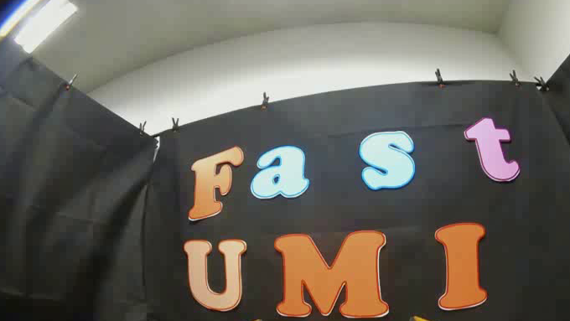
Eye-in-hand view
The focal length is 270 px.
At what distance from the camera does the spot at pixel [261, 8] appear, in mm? 2022 mm
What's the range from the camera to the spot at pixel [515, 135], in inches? 30.7 in
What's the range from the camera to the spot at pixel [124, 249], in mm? 1112 mm
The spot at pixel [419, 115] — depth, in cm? 99.1 cm
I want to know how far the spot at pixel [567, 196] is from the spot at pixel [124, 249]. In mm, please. 1893 mm
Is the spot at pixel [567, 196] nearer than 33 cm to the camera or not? no
